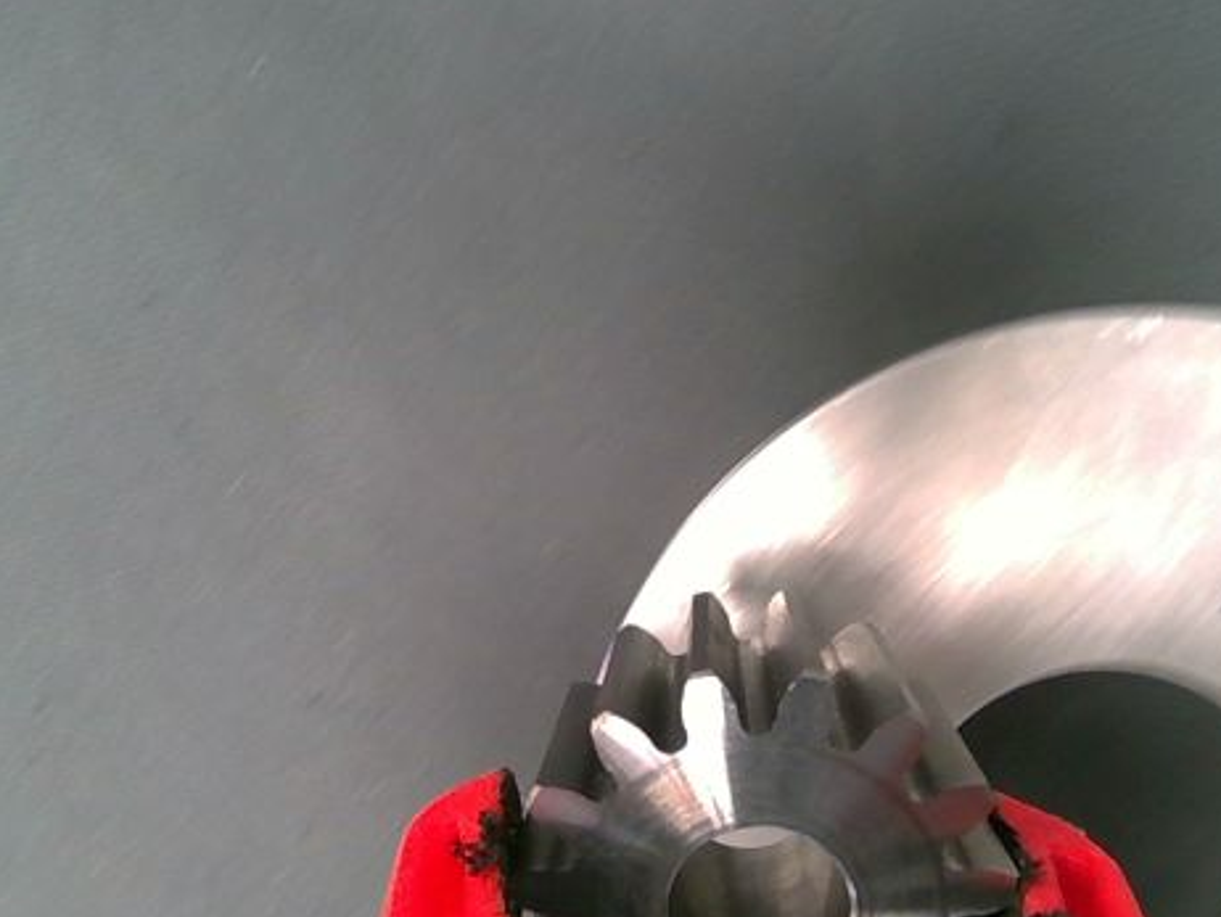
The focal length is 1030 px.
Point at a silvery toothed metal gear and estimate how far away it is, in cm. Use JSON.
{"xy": [762, 849], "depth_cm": 8.5}
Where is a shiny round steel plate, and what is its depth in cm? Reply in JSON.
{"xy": [1214, 500], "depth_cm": 12.2}
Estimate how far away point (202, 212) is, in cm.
12.8
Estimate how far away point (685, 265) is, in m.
0.127
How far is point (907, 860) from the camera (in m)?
0.081
